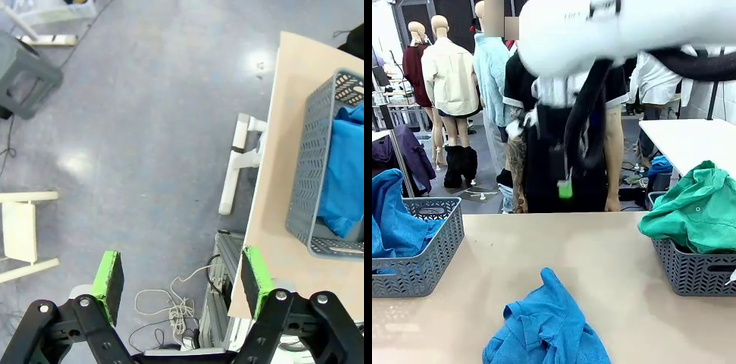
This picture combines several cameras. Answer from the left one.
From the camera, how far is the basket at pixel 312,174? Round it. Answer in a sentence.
It's about 0.4 meters away.
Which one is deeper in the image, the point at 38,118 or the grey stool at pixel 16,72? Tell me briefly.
Probably the point at 38,118.
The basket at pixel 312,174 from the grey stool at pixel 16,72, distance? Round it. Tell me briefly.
Approximately 1.2 meters.
